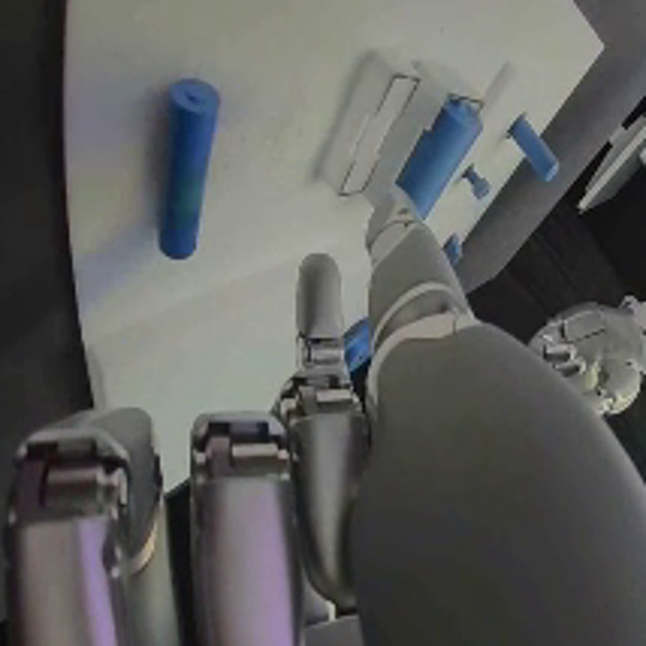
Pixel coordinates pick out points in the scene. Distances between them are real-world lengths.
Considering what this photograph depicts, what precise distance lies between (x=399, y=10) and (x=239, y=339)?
0.17 meters

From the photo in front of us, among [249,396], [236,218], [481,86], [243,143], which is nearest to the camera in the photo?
[243,143]

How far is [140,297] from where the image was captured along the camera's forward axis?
16.0cm

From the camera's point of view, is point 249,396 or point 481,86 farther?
point 249,396

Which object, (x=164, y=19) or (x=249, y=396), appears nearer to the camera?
(x=164, y=19)

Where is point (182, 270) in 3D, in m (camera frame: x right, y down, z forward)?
(-0.059, -0.018, 0.169)

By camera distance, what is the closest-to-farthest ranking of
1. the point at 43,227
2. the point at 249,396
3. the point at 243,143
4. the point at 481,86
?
1. the point at 43,227
2. the point at 243,143
3. the point at 481,86
4. the point at 249,396

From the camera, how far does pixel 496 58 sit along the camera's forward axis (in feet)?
0.65

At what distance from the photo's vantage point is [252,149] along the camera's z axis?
14.7cm

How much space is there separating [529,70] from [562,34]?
3.4 centimetres

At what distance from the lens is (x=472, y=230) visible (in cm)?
42.7

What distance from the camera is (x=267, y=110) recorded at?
13.8 cm

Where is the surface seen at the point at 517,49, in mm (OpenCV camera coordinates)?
(107, -131, 200)

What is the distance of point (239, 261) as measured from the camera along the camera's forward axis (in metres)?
0.19

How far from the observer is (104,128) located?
10.2 cm

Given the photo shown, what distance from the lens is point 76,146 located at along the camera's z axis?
0.10 meters

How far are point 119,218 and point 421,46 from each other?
5.12 inches

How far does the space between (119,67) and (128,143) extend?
2.1cm

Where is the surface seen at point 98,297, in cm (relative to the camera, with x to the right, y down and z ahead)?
(-8.5, -0.9, 14.3)

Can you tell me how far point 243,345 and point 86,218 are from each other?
0.473 ft

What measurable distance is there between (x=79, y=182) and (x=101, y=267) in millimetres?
32

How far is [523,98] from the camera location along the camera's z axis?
0.24 m

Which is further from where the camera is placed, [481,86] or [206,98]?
[481,86]
